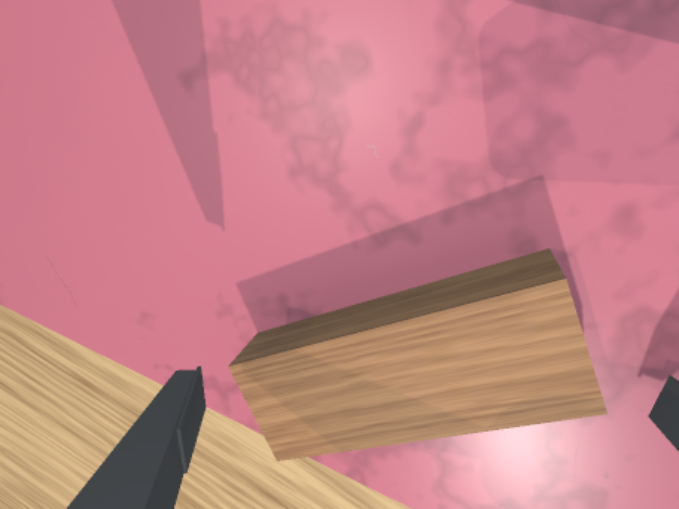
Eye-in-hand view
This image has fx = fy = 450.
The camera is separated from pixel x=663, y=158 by 0.10 m.
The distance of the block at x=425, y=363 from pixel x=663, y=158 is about 0.07 m.
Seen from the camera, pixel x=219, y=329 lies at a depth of 0.15 m.
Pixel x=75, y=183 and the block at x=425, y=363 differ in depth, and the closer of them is the block at x=425, y=363.
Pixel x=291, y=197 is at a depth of 0.13 m.
